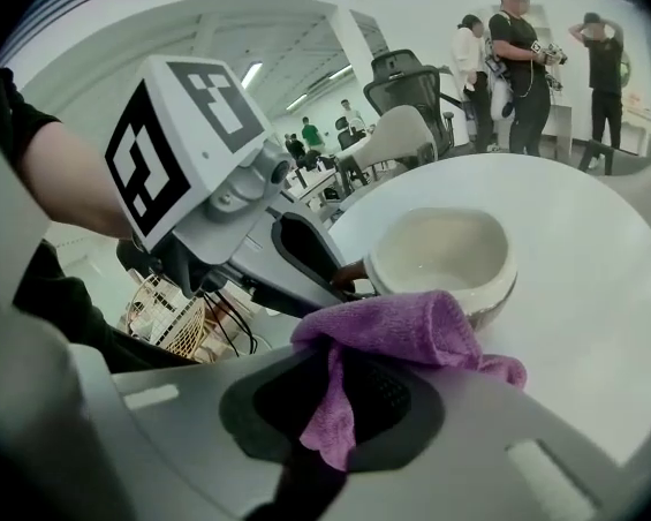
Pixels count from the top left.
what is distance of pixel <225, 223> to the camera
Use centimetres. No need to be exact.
9 cm

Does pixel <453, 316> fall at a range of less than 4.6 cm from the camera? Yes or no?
No

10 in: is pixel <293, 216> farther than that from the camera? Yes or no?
No

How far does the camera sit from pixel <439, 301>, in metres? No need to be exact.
0.07 m

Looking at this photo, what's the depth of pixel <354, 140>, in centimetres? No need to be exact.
255 cm

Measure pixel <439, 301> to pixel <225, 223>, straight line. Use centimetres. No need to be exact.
12 cm

